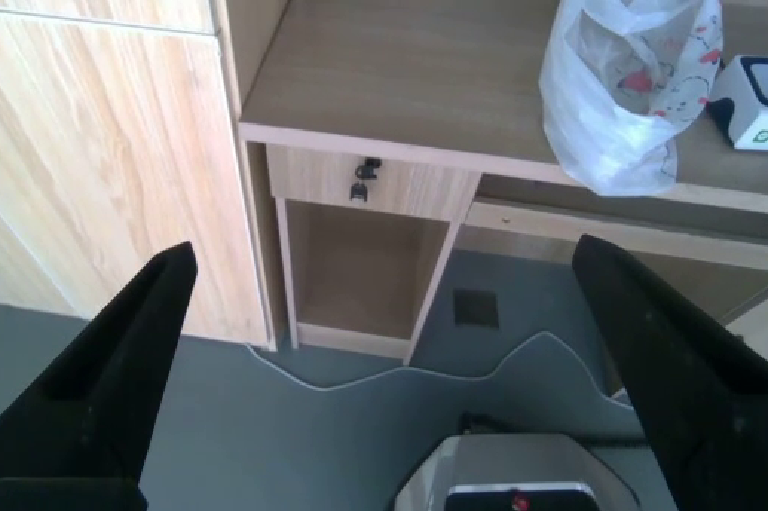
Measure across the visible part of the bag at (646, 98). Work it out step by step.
Real size ≈ 19.5 cm
Opposite edges: (542, 98), (706, 98)
Size in the image = 706 - 542 = 164 px
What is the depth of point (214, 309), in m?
1.01
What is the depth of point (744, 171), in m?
0.61
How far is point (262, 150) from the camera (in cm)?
71.1
